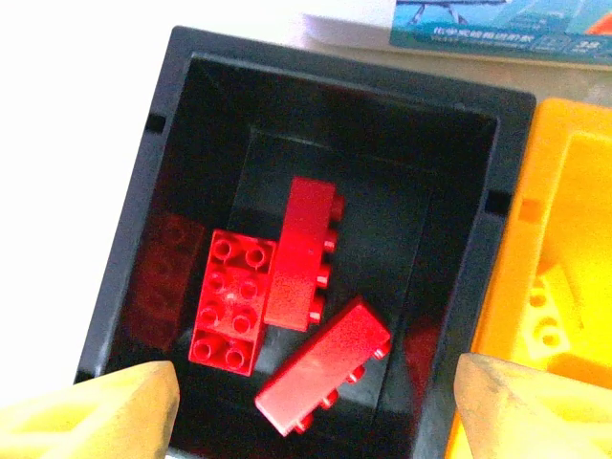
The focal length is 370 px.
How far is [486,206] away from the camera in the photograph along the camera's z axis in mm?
113

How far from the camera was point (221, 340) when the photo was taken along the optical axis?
0.574ft

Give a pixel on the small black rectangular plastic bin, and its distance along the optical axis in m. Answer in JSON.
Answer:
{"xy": [144, 191], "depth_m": 0.123}

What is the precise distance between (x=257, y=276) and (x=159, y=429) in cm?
9.4

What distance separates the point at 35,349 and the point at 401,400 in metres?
0.204

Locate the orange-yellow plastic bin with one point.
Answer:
(545, 240)

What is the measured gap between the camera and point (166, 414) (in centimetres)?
8.8

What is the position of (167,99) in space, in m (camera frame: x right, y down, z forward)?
(-0.047, -0.044, 0.124)

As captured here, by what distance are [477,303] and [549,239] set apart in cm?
9.4

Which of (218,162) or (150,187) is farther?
(218,162)

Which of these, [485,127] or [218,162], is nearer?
[485,127]

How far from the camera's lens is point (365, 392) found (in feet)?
0.606

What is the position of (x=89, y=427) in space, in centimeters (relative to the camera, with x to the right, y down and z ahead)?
(-3.7, 3.3, 6.2)

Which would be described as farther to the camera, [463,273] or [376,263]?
[376,263]

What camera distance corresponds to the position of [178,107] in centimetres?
12.4

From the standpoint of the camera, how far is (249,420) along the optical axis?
186 millimetres

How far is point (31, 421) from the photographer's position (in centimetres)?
6.6

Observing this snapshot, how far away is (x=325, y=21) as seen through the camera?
0.546 ft
